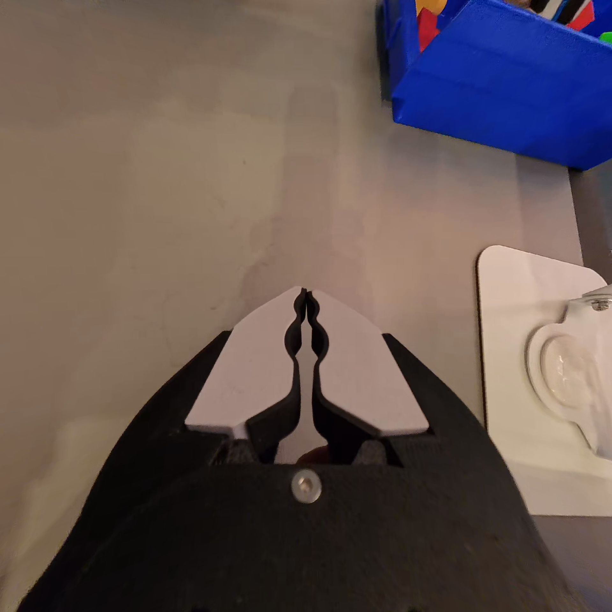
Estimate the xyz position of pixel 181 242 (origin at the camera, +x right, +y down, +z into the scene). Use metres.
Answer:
(-0.091, -0.046, 0.187)

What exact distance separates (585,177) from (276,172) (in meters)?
0.39

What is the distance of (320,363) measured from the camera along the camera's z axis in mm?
83

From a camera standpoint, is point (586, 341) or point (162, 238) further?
point (586, 341)

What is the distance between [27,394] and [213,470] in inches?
6.70

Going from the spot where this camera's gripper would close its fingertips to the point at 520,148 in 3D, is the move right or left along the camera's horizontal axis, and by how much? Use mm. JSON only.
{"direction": "right", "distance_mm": 240}

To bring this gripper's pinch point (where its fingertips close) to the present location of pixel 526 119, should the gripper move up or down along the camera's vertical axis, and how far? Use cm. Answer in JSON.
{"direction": "up", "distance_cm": 17.4}

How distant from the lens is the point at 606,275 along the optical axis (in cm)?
28.5

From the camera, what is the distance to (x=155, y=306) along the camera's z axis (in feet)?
0.57

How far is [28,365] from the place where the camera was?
0.15 m

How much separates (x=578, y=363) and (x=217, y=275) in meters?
0.32

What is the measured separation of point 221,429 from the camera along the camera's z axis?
64mm

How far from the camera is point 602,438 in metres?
0.22

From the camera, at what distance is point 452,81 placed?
0.715 ft

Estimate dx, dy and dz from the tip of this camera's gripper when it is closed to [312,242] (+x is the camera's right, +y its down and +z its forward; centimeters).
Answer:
(0.4, -4.5, 6.7)

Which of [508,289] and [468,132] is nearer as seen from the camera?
[508,289]

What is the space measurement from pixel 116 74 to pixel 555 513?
0.49 m

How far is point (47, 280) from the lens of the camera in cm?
16.2

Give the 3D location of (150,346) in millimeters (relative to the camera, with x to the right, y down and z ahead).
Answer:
(-101, 26, 168)

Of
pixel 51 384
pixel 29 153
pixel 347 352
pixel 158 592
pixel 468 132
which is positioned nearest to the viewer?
pixel 158 592

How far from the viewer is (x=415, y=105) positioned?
0.795 ft

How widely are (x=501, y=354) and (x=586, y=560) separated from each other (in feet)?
0.55

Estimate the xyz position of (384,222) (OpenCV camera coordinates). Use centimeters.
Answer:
(7.1, -7.5, 23.3)

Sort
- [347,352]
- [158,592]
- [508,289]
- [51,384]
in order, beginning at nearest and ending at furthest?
[158,592]
[347,352]
[51,384]
[508,289]

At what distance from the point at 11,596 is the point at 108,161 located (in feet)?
0.84

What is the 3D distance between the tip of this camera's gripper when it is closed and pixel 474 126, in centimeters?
27.1

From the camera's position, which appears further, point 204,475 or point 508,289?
point 508,289
